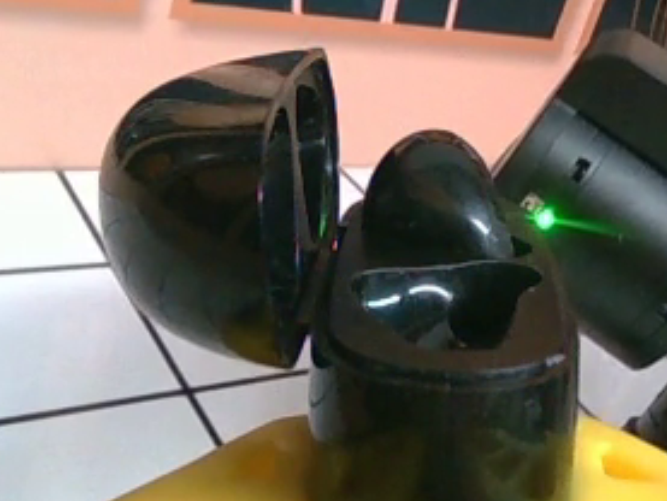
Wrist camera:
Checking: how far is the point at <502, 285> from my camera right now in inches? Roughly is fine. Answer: 3
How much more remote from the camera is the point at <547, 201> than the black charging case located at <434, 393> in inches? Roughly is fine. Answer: 6
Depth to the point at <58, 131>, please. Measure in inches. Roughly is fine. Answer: 22
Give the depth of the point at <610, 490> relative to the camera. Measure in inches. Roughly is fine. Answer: 3
